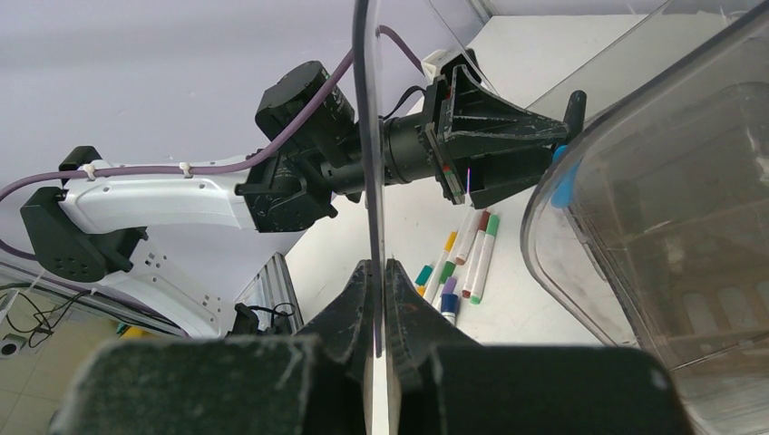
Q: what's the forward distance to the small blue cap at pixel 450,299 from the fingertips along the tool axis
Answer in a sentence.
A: For the fingertips to be even with the small blue cap at pixel 450,299, the arm must advance 15.5 centimeters.
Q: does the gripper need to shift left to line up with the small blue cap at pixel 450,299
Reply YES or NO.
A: NO.
